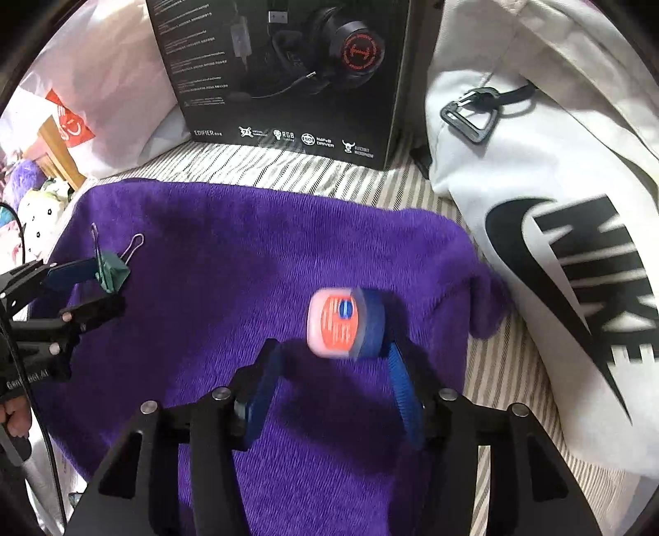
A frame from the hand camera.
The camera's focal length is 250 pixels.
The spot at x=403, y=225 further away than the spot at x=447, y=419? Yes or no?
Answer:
Yes
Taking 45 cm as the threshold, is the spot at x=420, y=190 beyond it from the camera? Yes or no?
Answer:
No
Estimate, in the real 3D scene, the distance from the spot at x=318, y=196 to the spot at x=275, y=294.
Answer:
5.8 cm
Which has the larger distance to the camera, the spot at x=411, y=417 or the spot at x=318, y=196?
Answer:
The spot at x=318, y=196
